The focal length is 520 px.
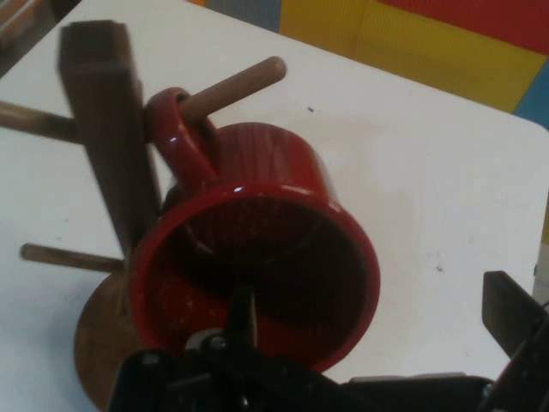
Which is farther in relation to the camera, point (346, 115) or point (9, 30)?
point (9, 30)

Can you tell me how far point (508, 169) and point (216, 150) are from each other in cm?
43.9

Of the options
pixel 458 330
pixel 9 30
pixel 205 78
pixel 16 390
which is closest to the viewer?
pixel 16 390

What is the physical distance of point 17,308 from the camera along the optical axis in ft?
1.444

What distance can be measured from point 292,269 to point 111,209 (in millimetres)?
99

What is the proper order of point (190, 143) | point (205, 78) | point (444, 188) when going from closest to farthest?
point (190, 143) < point (444, 188) < point (205, 78)

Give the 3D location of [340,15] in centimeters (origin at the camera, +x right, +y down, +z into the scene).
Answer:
(11.4, -33.0, 90.8)

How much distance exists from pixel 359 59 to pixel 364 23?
0.075 metres

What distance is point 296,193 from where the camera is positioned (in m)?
0.193

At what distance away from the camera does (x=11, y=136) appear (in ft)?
1.752

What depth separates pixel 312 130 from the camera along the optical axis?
577mm

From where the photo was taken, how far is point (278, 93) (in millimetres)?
604

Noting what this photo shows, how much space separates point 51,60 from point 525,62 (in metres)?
0.710

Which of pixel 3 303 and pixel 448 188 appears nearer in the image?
pixel 3 303

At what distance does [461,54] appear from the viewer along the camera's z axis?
2.891 feet

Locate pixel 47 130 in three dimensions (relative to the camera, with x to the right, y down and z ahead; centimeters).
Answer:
(-8.6, -2.8, 19.9)

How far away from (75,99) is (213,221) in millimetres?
113

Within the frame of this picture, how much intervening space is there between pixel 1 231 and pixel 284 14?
656 millimetres

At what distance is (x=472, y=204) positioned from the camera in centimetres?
53.6

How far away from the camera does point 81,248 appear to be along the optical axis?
0.474 meters

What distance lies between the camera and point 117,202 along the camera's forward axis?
0.758 ft

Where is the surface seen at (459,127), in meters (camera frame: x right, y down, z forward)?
(0.210, -0.089, 0.595)

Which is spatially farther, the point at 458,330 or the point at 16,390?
the point at 458,330
